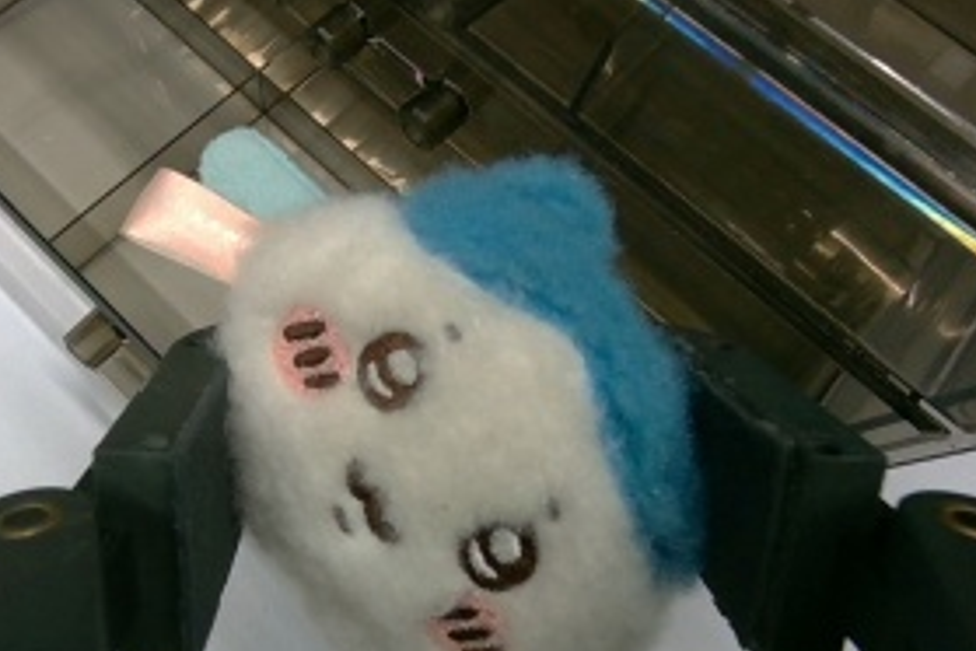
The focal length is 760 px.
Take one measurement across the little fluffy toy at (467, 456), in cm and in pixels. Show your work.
Actual size ≈ 4.2 cm
Edge pixels: (243, 498), (683, 416)
Size in pixels = sqrt((683 - 243)^2 + (498 - 416)^2) = 448 px
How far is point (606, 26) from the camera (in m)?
0.108
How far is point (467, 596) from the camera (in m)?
0.064
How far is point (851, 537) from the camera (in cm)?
6.5
